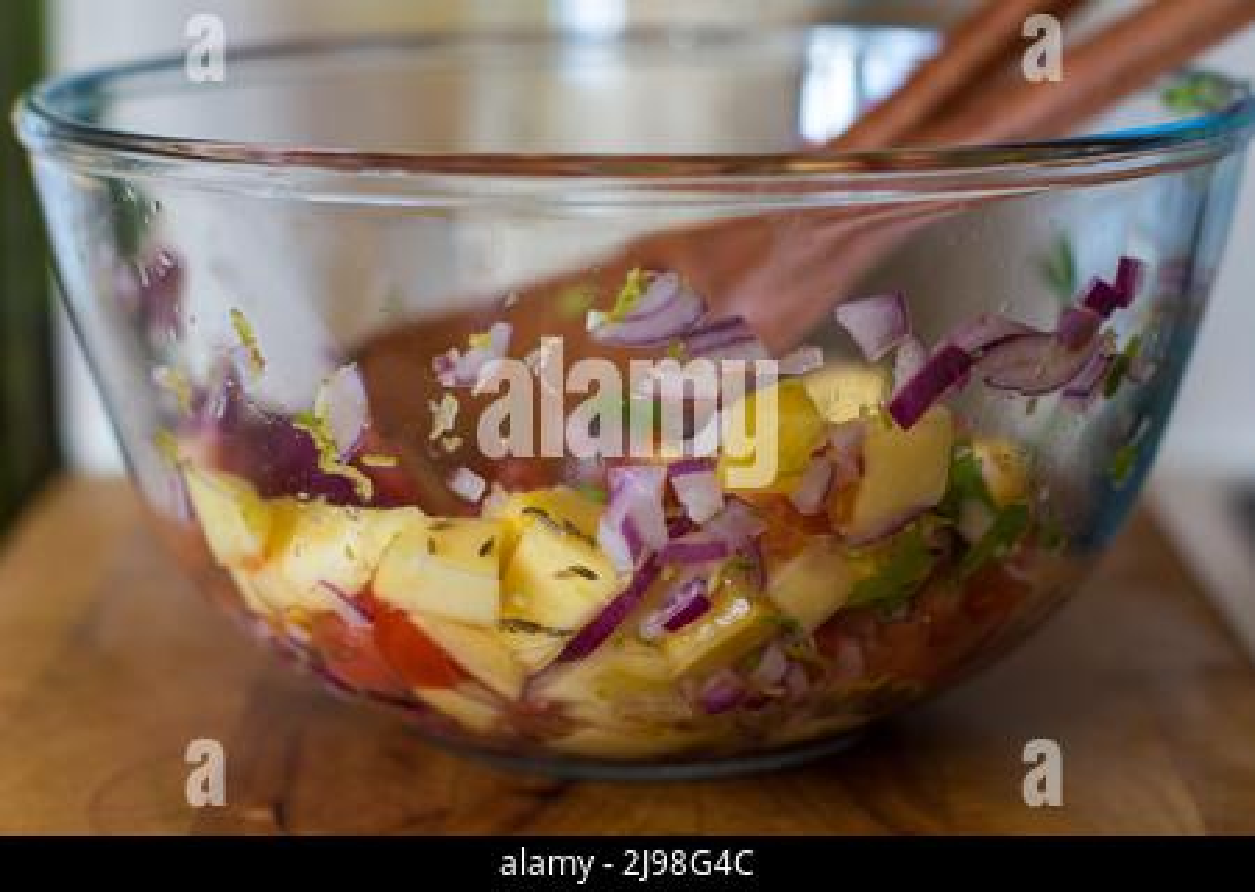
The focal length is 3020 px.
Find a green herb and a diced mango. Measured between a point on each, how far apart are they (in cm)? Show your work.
Green herb: pixel (896, 575), depth ≈ 51.8 cm
Diced mango: pixel (330, 547), depth ≈ 52.2 cm
Gap in the image plane ≈ 9.8 cm
Depth gap = 52.2 - 51.8 = 0.4 cm
Straight-line distance = sqrt(gap in the image plane^2 + depth gap^2) = sqrt(9.8^2 + 0.4^2) = 9.8 cm
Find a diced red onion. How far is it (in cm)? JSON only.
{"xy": [656, 316], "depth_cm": 49.8}
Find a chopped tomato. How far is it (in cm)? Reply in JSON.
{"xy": [352, 656], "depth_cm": 53.5}
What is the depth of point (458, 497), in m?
0.510
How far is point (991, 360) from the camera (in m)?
0.513
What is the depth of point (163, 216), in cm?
53.0
